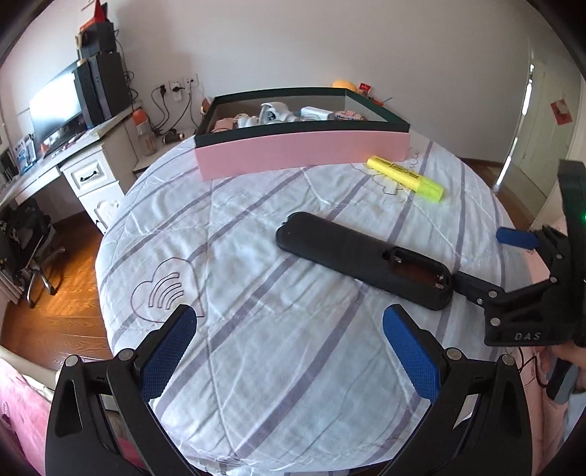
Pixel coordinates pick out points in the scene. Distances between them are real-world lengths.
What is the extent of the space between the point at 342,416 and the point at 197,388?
0.088 m

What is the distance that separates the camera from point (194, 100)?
1.057m

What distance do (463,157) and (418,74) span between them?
3.806 feet

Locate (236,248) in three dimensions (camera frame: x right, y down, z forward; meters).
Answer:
(-0.043, 0.006, 0.184)

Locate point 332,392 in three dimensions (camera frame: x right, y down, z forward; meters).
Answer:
(0.025, 0.087, 0.107)

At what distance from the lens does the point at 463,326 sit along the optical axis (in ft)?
0.403

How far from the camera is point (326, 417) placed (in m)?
0.097

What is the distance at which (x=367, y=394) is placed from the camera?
0.341 feet

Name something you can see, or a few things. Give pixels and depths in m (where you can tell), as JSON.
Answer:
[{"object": "yellow highlighter", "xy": [407, 178], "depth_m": 0.234}, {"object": "round table", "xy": [256, 385], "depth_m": 0.112}, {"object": "white desk", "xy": [92, 161]}, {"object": "black remote", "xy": [363, 256], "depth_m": 0.161}, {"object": "pink box", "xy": [300, 152], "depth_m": 0.257}]

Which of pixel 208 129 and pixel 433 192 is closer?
pixel 433 192

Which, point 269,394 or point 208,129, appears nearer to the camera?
point 269,394

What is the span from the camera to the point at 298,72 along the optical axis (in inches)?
42.01

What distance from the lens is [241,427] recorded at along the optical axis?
0.094 metres

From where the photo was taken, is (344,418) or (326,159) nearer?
(344,418)

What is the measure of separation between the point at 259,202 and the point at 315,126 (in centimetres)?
11.2

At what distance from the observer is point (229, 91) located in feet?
3.535

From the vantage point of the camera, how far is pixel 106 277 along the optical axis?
164mm

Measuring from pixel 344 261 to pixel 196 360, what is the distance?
12.4 cm
